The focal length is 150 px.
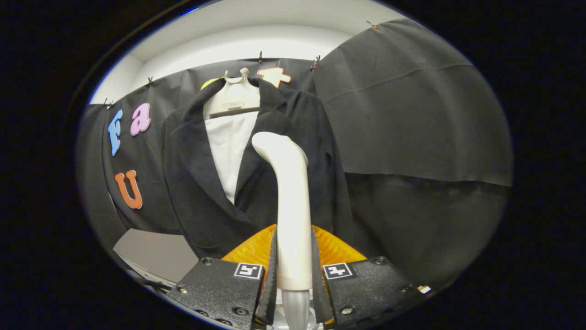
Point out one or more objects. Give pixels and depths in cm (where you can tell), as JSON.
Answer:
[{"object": "black soft jacket", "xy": [197, 183], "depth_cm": 22.2}, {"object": "cream plastic garment steamer", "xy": [289, 192], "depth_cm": 12.9}, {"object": "white shirt", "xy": [229, 146], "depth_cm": 24.7}, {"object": "white hanger", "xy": [233, 91]}]

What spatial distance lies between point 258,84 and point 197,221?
1.231ft

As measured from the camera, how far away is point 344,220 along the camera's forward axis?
33.4 centimetres

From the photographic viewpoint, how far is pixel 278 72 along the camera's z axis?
78.0cm

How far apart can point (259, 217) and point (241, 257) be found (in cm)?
18.5

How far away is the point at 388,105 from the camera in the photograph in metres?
0.402

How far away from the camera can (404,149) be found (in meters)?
0.379

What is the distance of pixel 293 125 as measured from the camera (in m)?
0.272

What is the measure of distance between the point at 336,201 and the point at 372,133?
0.350m

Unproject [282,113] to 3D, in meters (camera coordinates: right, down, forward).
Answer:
(-0.028, -0.118, 0.261)

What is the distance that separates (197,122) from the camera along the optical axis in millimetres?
229

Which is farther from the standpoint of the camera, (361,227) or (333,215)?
(361,227)

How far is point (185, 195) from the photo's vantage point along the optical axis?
0.719 ft

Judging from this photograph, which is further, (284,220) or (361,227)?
(361,227)

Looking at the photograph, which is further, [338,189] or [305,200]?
[338,189]

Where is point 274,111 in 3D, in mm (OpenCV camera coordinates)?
(-43, -121, 255)

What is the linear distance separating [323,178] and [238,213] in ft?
0.597

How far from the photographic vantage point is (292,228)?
10.9 cm
